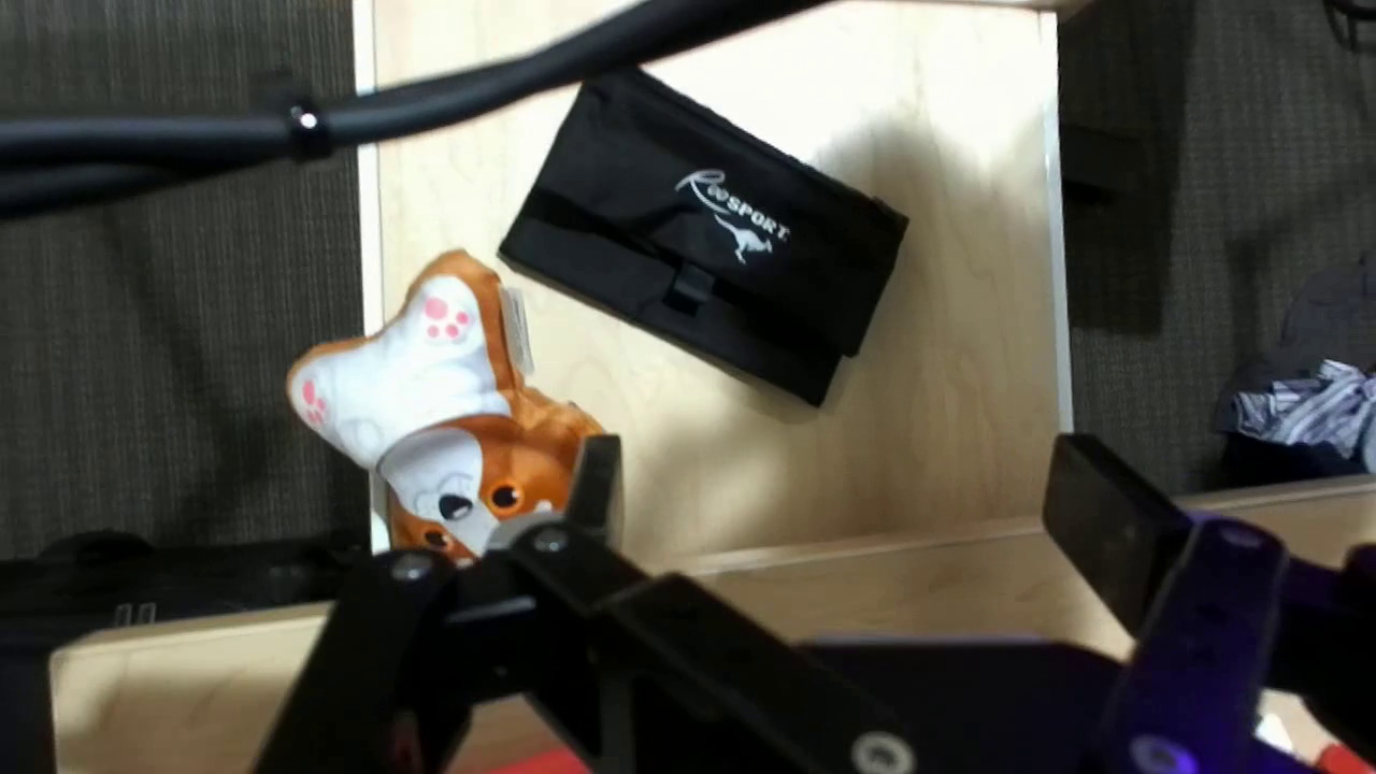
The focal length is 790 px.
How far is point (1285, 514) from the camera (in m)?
0.344
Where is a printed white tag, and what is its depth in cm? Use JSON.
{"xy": [522, 358], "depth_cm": 33.3}
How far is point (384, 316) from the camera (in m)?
0.351
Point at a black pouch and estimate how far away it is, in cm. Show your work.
Pixel: (681, 224)
Edges: (549, 154), (871, 315)
Size in the image = √((871 − 549)² + (315 − 154)²) = 360 px
Physical size ≈ 16.0 cm
Distance = focal length × physical size ÷ size in the image = 790 × 16.0 ÷ 360 = 35.1 cm
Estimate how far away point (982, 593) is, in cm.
32.2
